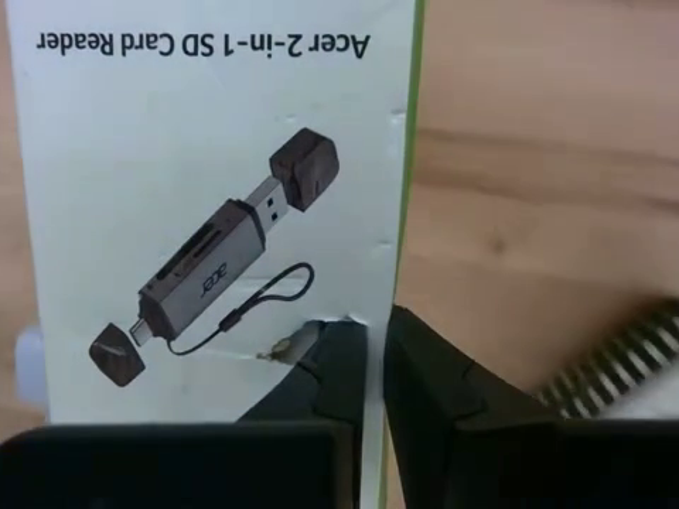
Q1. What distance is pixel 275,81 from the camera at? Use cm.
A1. It's roughly 9 centimetres from the lens.

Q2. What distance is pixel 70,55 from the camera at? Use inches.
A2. It's 4 inches away.

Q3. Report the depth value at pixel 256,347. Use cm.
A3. About 10 centimetres from the camera.

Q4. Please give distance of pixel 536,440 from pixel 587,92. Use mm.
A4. I get 181 millimetres.

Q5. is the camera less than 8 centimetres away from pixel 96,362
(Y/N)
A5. N

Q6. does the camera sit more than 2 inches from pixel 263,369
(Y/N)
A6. Y

